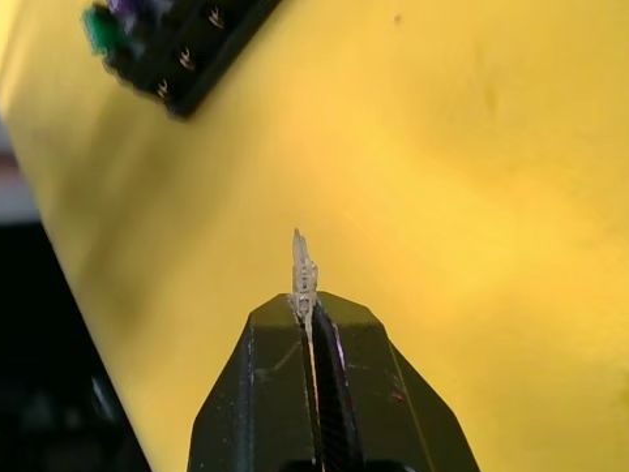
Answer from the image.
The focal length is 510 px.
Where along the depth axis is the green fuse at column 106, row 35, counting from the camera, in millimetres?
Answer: 182
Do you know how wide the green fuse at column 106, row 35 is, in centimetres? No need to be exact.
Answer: 1
